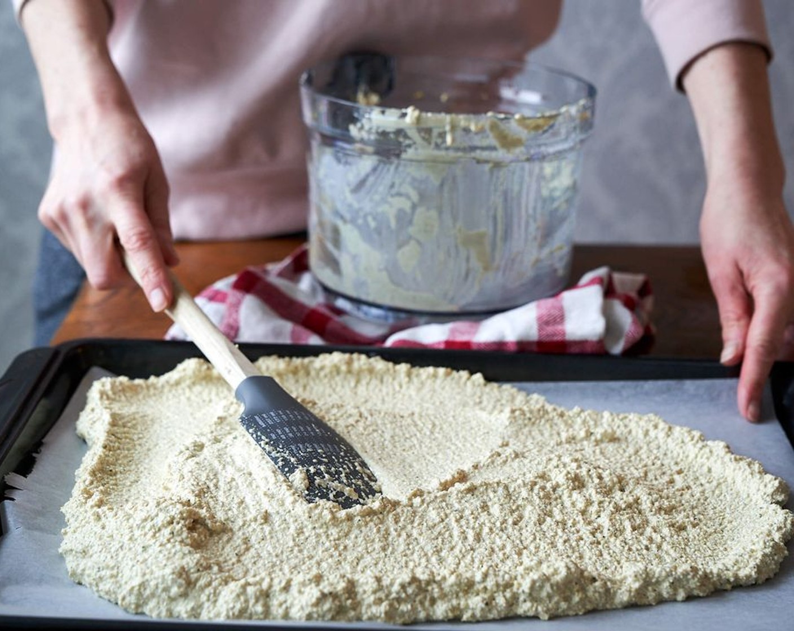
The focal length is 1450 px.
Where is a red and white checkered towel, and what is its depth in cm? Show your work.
Pixel: (515, 328)
Edges: (170, 328), (650, 324)
Size in pixels = sqrt((650 - 170)^2 + (328 - 324)^2) = 480 px
True size ≈ 34.1 cm
Distance from the camera = focal length * true size / size in pixels = 1450 * 34.1 / 480 = 103.0 cm
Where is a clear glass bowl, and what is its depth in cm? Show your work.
Pixel: (441, 183)
Edges: (311, 202), (579, 159)
Size in pixels = sqrt((579 - 311)^2 + (202 - 159)^2) = 271 px
True size ≈ 19.2 cm
Distance from the camera = focal length * true size / size in pixels = 1450 * 19.2 / 271 = 102.7 cm
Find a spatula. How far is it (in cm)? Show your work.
Pixel: (276, 413)
Edges: (126, 256), (360, 502)
Size in pixels = sqrt((360 - 126)^2 + (502 - 256)^2) = 340 px
True size ≈ 20.1 cm
Distance from the camera = focal length * true size / size in pixels = 1450 * 20.1 / 340 = 85.7 cm
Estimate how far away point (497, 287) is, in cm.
102.7
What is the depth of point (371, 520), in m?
0.806
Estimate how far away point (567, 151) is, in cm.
102.1
